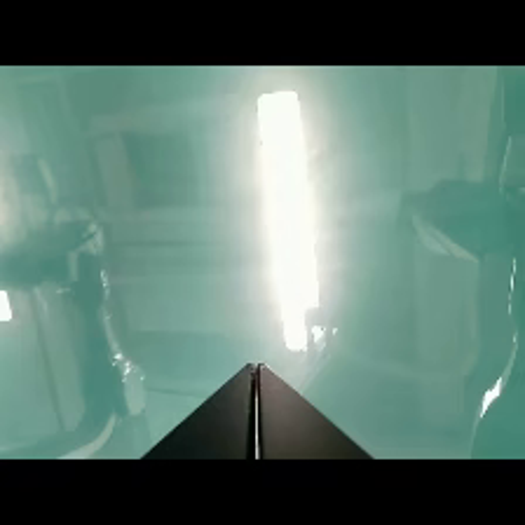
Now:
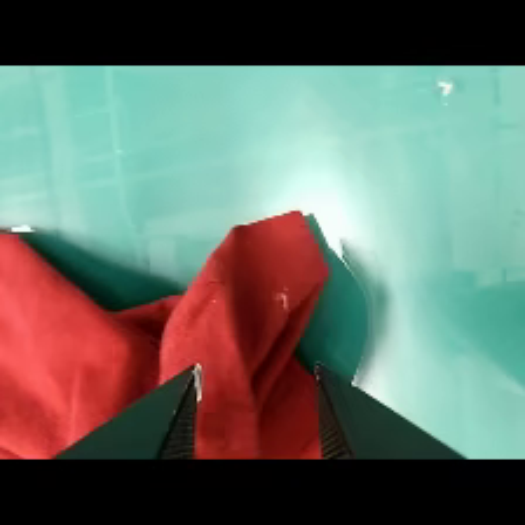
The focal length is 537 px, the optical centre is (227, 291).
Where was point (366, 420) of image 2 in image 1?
on the gripper
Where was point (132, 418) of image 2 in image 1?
on the gripper
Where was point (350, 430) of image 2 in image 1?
on the gripper
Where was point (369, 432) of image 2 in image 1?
on the gripper
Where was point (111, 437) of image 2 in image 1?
on the gripper
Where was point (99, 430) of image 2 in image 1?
on the gripper
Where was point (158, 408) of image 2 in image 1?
on the gripper
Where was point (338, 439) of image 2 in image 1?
on the gripper
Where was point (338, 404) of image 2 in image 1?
on the gripper
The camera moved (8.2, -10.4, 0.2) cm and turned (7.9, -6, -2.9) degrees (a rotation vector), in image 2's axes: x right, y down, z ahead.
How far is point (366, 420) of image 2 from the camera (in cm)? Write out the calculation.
In image 1: it moves with the camera, so can't triangulate
Depth by eye ≈ 14.5 cm
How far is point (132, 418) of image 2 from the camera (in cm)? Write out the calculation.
In image 1: it moves with the camera, so can't triangulate
Depth by eye ≈ 14.9 cm
